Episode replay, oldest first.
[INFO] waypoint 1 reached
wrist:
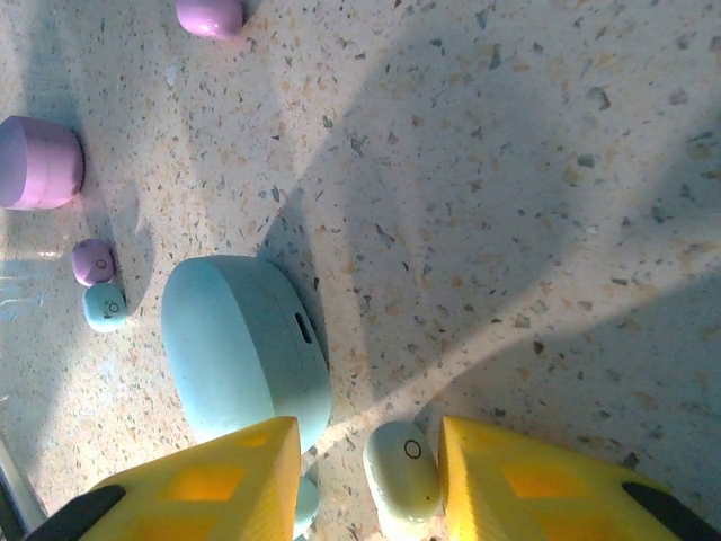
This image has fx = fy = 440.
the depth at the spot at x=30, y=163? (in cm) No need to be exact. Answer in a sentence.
From where the picture was taken, the spot at x=30, y=163 is about 19cm away.
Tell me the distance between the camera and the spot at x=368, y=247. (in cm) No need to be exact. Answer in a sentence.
The camera sees the spot at x=368, y=247 at a depth of 11cm.
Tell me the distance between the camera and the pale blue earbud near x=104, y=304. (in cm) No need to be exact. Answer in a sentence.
The camera sees the pale blue earbud near x=104, y=304 at a depth of 18cm.
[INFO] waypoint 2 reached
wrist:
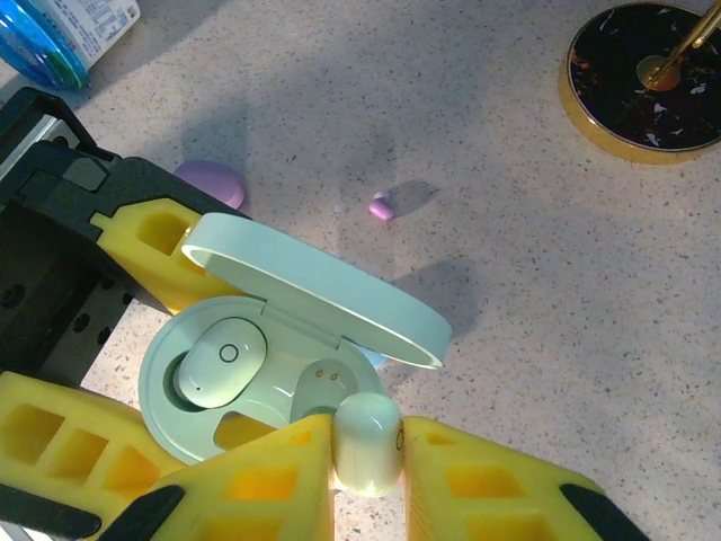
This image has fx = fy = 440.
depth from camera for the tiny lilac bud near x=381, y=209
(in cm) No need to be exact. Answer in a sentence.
From where the picture was taken, the tiny lilac bud near x=381, y=209 is about 36cm away.
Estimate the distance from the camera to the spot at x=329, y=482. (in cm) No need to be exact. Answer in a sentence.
The spot at x=329, y=482 lies at roughly 7cm from the camera.
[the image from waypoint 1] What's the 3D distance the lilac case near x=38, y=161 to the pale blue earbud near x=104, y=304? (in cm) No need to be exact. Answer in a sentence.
A straight line from the lilac case near x=38, y=161 to the pale blue earbud near x=104, y=304 would be 7cm long.
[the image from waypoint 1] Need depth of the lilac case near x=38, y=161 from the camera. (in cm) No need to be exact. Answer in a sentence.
In camera coordinates, the lilac case near x=38, y=161 has a depth of 19cm.
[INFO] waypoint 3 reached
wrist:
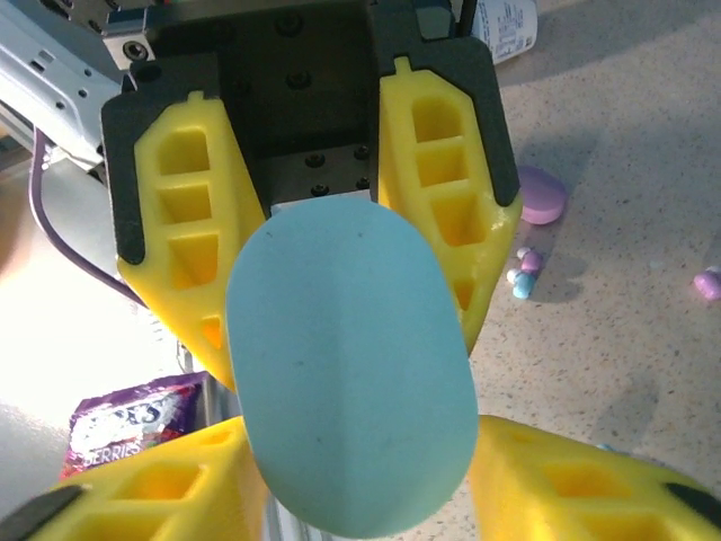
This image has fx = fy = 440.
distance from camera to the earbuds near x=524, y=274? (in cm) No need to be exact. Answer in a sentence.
The earbuds near x=524, y=274 lie at roughly 35cm from the camera.
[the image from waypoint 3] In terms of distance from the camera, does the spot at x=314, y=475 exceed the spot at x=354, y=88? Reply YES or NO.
NO
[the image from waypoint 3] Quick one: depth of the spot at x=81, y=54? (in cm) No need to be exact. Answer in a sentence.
The spot at x=81, y=54 appears at a camera distance of 33cm.
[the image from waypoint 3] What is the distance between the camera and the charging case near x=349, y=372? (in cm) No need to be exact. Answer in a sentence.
The estimated depth of the charging case near x=349, y=372 from the camera is 7cm.
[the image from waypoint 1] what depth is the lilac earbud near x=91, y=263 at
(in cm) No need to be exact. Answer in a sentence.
Measured from the camera, the lilac earbud near x=91, y=263 is 19cm away.
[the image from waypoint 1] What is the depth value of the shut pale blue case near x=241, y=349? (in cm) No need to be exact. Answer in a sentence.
As far as I can tell, the shut pale blue case near x=241, y=349 is 10cm from the camera.
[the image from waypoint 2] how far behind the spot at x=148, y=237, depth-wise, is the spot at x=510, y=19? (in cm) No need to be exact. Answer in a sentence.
The spot at x=510, y=19 is farther from the camera than the spot at x=148, y=237 by 31cm.
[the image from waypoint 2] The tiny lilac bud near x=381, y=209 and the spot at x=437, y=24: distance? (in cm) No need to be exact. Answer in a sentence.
The direct distance between the tiny lilac bud near x=381, y=209 and the spot at x=437, y=24 works out to 21cm.
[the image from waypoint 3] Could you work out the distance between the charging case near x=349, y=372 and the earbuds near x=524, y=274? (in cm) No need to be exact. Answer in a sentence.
The 3D distance between the charging case near x=349, y=372 and the earbuds near x=524, y=274 comes to 31cm.
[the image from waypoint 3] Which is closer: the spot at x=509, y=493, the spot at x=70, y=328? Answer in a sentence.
Of the spot at x=509, y=493 and the spot at x=70, y=328, the shallower in depth is the spot at x=509, y=493.
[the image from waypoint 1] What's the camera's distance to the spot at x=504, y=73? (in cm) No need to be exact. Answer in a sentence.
The camera sees the spot at x=504, y=73 at a depth of 9cm.
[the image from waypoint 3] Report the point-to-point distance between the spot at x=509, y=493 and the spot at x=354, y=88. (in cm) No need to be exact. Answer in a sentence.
The distance separating the spot at x=509, y=493 and the spot at x=354, y=88 is roughly 10cm.
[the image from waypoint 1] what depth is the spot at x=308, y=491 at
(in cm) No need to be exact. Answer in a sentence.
Measured from the camera, the spot at x=308, y=491 is 12cm away.
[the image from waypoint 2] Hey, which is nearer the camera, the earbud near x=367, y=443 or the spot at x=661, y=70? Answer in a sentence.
Of the earbud near x=367, y=443 and the spot at x=661, y=70, nearest the camera position is the earbud near x=367, y=443.
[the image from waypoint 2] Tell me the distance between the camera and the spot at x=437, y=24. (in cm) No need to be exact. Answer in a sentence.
The distance between the lens and the spot at x=437, y=24 is 43cm.
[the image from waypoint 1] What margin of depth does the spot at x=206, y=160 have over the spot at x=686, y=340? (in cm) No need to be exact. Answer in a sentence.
The extra depth of the spot at x=206, y=160 over the spot at x=686, y=340 is 8cm.
